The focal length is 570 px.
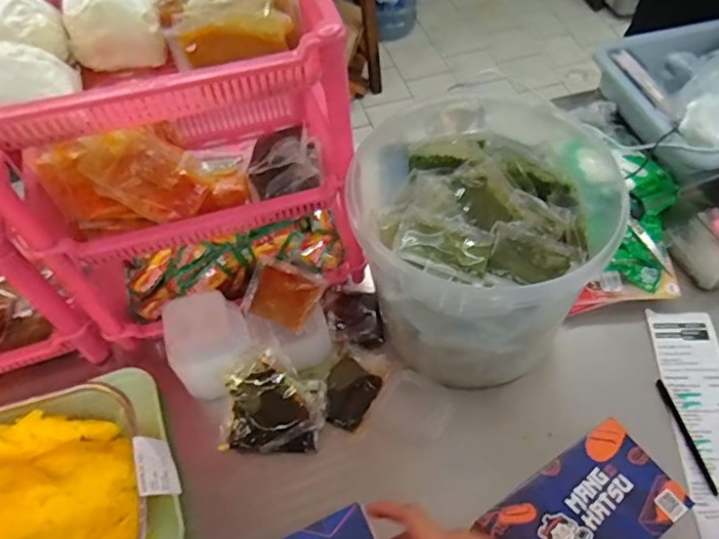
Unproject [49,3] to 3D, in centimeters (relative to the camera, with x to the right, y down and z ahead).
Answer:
(-25.3, -21.9, 53.9)

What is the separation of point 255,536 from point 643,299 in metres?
0.520

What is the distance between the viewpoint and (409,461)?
603mm

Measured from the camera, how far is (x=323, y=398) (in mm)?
604

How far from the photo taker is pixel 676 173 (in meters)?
0.764

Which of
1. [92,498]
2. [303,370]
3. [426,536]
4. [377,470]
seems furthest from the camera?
[303,370]

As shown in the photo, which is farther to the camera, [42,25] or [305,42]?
[42,25]

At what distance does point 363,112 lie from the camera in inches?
94.41

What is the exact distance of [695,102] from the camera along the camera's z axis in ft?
2.363

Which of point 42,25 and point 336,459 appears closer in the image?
point 42,25

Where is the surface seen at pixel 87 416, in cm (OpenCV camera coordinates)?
(-27.3, 15.3, 61.9)

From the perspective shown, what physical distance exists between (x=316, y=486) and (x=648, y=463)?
1.107 feet

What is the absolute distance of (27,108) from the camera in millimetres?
454

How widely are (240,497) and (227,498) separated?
0.52 inches

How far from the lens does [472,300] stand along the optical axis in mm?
446

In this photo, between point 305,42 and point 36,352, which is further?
point 36,352

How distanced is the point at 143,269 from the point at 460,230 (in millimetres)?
393

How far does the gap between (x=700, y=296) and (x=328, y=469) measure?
1.685ft

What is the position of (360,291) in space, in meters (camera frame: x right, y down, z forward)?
(0.005, 0.030, 0.716)

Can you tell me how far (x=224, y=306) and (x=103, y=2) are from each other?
0.921 ft

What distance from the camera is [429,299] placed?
46.3 centimetres

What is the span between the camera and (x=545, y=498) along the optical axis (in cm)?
49.8

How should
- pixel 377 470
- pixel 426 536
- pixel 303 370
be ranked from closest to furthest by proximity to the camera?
pixel 426 536 → pixel 377 470 → pixel 303 370
